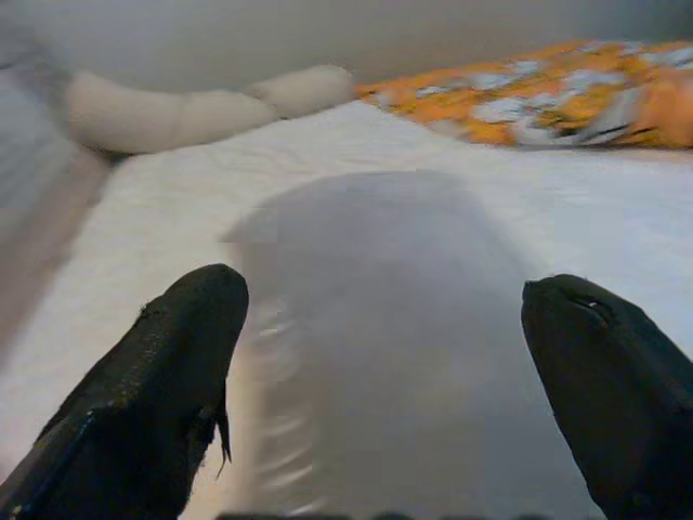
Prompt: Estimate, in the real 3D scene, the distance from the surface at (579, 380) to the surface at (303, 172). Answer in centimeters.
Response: 78.2 cm.

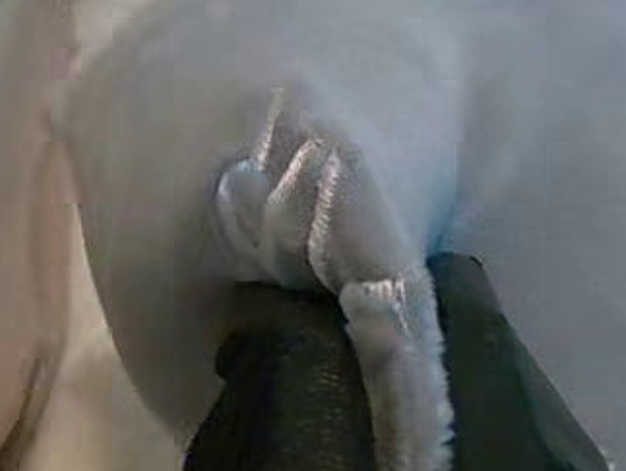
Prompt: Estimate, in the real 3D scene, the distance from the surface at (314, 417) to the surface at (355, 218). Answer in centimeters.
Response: 1.9 cm.

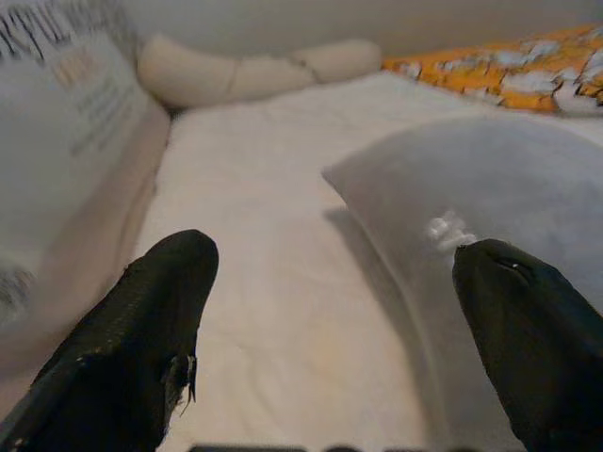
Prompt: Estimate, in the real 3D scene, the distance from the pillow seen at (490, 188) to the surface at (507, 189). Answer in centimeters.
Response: 1.1 cm.

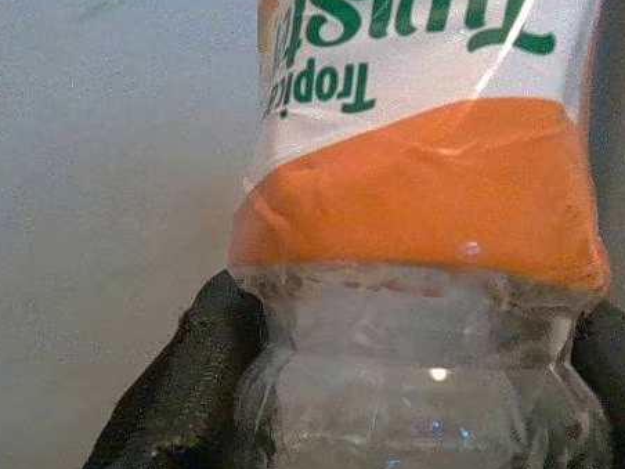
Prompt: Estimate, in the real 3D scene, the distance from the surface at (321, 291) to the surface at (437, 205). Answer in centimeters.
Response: 1.6 cm.

